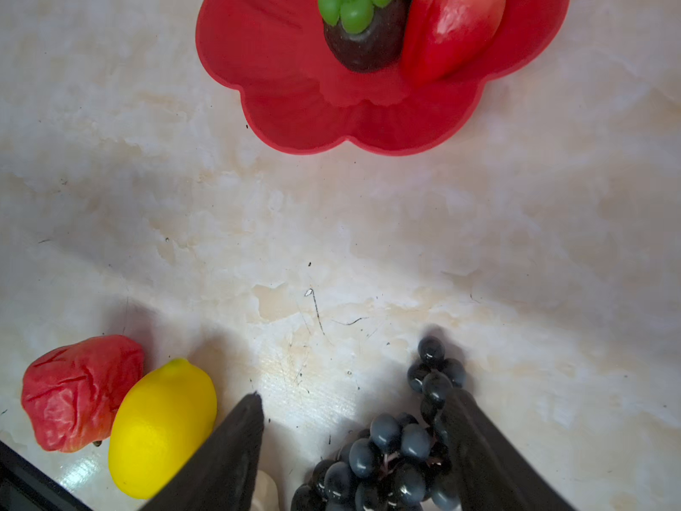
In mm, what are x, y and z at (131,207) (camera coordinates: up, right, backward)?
(43, -198, -281)

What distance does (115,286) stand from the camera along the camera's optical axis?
0.916 ft

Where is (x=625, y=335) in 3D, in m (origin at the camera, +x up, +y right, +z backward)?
(-0.049, 0.186, -0.180)

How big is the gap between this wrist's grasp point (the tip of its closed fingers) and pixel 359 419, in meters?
0.139

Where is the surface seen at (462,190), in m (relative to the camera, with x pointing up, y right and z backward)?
(0.045, 0.092, -0.210)

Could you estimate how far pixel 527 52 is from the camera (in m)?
0.158

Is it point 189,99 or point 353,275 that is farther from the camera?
point 189,99

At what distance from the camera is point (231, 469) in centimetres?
7.8

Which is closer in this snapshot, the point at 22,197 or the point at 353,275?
the point at 353,275

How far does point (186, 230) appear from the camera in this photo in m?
0.265

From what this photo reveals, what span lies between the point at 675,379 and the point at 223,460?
26.0 cm

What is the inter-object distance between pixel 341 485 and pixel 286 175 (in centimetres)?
20.6

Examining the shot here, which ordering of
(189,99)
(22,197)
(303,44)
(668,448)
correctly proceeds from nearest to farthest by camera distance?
(668,448) → (303,44) → (189,99) → (22,197)

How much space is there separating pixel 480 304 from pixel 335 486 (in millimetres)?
142

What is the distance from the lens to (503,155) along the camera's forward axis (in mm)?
204

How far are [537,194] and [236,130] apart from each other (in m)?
0.251

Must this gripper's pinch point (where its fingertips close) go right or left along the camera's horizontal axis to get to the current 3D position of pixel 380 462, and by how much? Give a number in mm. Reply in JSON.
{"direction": "right", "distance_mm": 19}

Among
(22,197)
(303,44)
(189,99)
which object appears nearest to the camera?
(303,44)

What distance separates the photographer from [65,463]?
280mm

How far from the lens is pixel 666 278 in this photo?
17.6 centimetres

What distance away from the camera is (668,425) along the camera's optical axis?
17.2 centimetres

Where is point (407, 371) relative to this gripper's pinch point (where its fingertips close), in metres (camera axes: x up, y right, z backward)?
(-0.032, 0.045, -0.115)

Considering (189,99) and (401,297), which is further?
(189,99)

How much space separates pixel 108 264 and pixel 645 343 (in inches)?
17.01

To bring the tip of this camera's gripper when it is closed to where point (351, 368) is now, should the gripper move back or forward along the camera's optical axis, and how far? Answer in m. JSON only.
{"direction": "forward", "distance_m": 0.125}

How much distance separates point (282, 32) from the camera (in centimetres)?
24.2

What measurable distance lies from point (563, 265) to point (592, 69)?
0.133m
